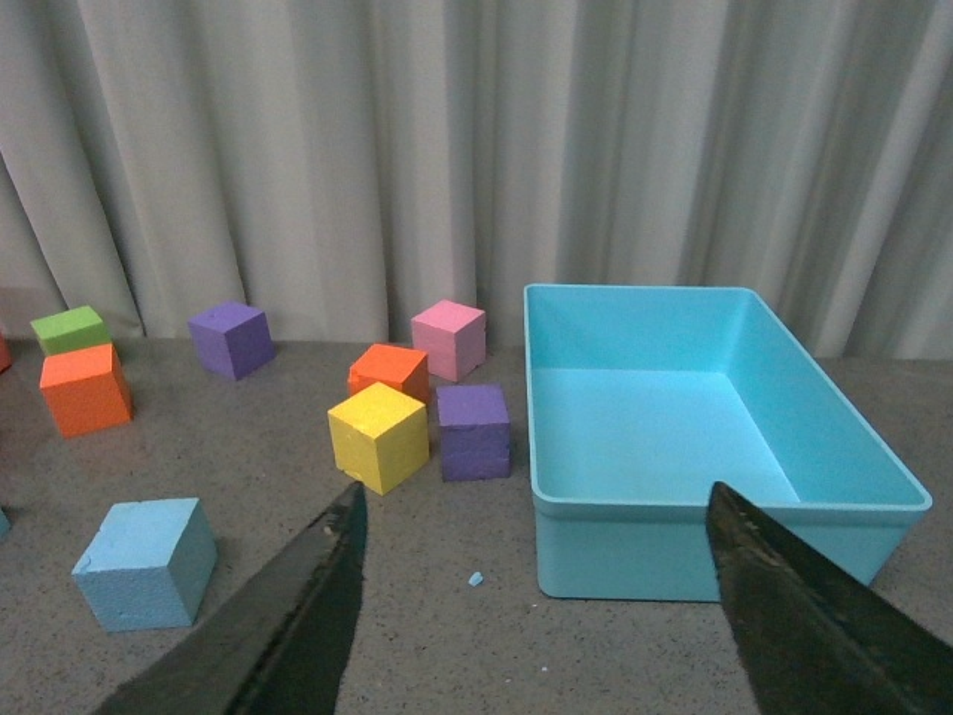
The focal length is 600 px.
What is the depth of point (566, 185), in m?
0.64
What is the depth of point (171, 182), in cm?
62.1
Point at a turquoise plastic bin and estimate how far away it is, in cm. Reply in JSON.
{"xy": [666, 391], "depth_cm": 62.9}
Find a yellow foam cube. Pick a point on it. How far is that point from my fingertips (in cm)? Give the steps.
Where the fingertips would meet: at (523, 498), depth: about 10.0 cm
Yellow foam cube: at (378, 425), depth: about 47.5 cm
Ahead = object depth - fingertip depth = 47.5 - 10.0 = 37.5 cm
Right of the fingertips: about -8.7 cm
Down from the fingertips: about 2.6 cm
Total distance = sqrt(ahead^2 + right^2 + down^2) = sqrt(37.5^2 + (-8.7)^2 + 2.6^2) = 38.6 cm
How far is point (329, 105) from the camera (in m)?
0.59
